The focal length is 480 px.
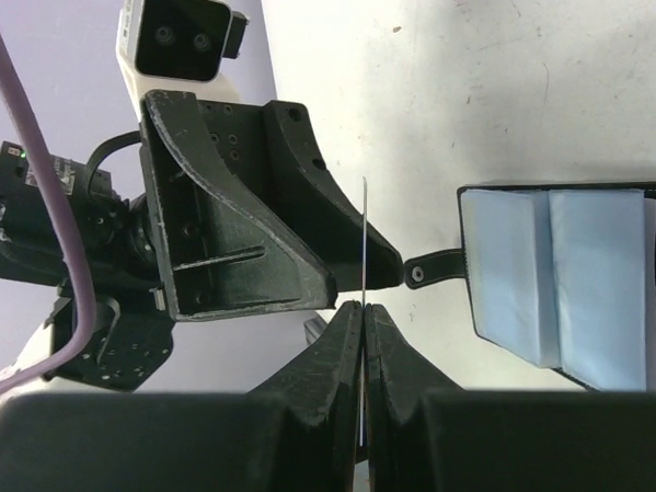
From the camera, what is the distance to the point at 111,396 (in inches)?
1.39

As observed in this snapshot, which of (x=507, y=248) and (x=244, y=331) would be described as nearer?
(x=507, y=248)

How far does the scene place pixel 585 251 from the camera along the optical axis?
8.18 inches

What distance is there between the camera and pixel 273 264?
6.91 inches

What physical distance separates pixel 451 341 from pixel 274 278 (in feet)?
0.753

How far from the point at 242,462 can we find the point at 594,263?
8.40 inches

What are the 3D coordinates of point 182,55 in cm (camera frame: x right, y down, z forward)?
(-7.1, -9.4, 24.1)

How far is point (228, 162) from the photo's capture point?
0.225m

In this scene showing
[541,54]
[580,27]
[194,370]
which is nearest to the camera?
[580,27]

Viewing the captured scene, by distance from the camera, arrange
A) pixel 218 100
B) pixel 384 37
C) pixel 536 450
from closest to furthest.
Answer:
pixel 536 450 < pixel 218 100 < pixel 384 37

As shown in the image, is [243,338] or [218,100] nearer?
[218,100]

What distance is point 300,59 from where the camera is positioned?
0.573 metres

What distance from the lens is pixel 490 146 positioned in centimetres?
27.2

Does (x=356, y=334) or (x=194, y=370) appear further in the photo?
(x=194, y=370)

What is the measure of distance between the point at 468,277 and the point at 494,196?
68 mm

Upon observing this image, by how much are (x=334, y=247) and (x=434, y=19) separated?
0.182 meters

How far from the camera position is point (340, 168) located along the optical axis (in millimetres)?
521

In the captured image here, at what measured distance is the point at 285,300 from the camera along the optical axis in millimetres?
174

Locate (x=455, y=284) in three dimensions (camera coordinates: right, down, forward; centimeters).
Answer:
(9.3, 2.8, 34.1)

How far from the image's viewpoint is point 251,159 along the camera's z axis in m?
0.235

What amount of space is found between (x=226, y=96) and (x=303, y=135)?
50 mm

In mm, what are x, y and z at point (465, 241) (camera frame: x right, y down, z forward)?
(90, -3, 302)

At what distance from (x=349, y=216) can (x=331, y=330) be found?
0.095 meters
